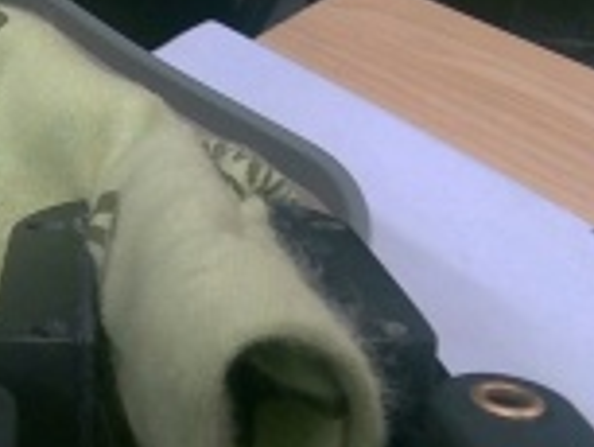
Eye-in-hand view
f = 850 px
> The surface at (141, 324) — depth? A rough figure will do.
8 cm
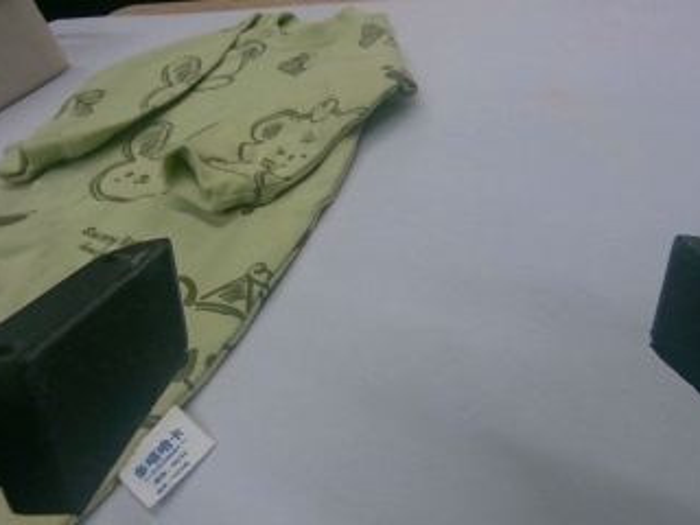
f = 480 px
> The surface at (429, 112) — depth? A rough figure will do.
27 cm
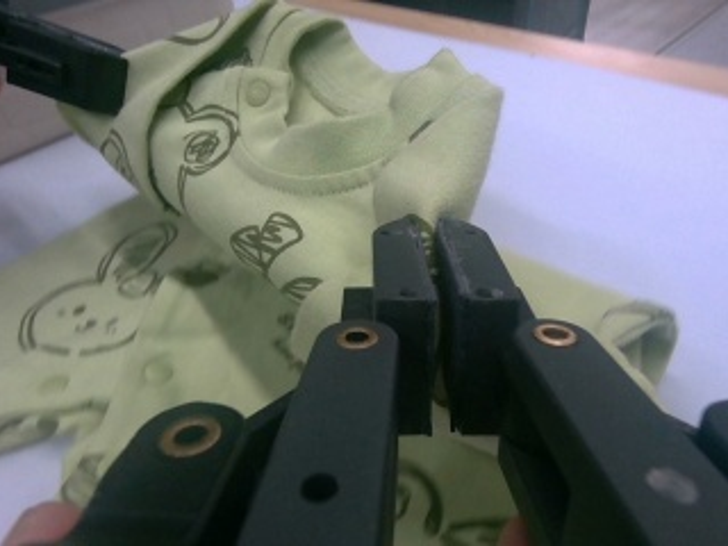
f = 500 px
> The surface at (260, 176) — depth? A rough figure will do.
16 cm
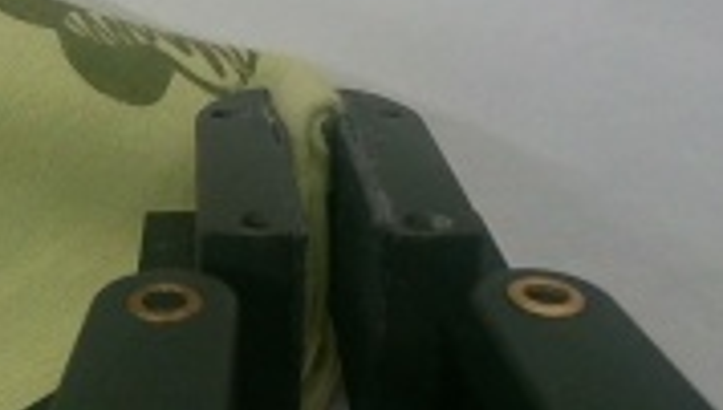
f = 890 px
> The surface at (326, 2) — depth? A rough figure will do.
13 cm
